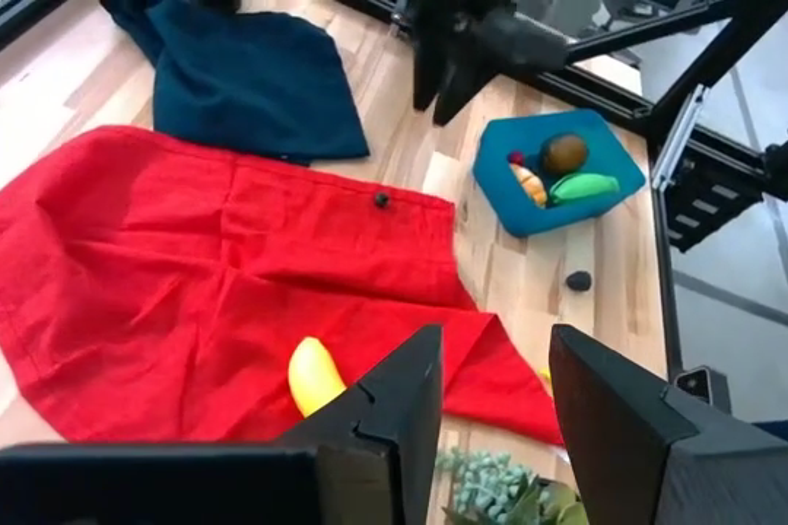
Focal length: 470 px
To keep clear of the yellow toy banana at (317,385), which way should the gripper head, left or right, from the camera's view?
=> right
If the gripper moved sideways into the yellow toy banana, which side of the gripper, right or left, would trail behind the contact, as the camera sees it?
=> right
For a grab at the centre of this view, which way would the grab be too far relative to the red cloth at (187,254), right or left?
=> right
